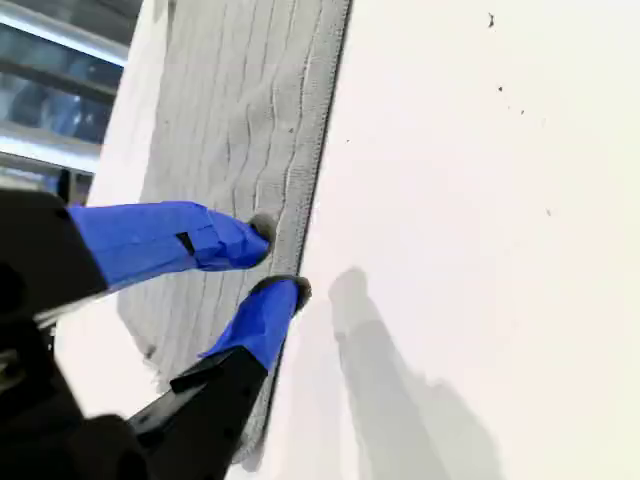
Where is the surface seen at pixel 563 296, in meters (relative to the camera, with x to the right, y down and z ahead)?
(0.051, 0.012, 0.096)

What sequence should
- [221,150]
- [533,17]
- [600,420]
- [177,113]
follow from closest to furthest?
[600,420], [533,17], [221,150], [177,113]

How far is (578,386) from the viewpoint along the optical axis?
0.300 feet

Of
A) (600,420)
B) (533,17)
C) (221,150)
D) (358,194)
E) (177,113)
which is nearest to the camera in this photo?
(600,420)

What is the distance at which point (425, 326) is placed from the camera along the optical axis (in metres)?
0.12

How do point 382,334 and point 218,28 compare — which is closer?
point 382,334

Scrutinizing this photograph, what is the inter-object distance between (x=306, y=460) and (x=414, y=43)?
141 mm

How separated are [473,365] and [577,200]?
0.146ft

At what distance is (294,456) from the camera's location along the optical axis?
0.524ft

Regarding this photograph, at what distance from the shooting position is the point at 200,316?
231 mm

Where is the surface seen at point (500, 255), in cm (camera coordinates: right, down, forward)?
(4.2, 0.4, 10.9)

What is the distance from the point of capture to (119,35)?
1137mm

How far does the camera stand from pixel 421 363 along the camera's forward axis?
0.400 ft

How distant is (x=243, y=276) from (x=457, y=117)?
0.382 feet

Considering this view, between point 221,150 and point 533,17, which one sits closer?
point 533,17

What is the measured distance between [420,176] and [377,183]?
0.058ft

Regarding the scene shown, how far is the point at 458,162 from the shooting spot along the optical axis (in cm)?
12.3

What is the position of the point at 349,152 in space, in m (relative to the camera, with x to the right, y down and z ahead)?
(0.009, -0.031, 0.161)

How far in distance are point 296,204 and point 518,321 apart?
9.9 centimetres

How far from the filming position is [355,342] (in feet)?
0.47

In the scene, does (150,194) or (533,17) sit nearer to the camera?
(533,17)

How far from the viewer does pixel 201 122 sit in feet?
0.88

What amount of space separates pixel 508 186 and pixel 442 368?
0.160 ft
